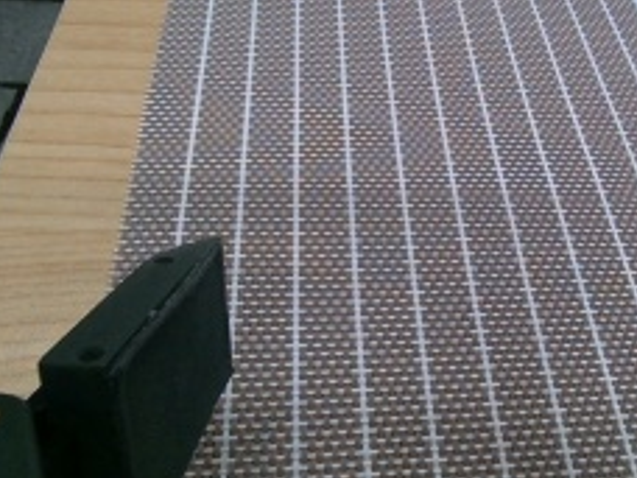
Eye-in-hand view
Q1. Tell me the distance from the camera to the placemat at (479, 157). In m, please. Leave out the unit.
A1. 0.154

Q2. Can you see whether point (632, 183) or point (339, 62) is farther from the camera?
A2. point (339, 62)

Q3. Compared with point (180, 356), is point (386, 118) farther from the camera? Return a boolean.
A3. true

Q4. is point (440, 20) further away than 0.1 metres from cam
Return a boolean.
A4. true

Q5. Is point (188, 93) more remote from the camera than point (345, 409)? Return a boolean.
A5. true

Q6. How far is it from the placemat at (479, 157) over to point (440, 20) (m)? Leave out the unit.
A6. 0.057

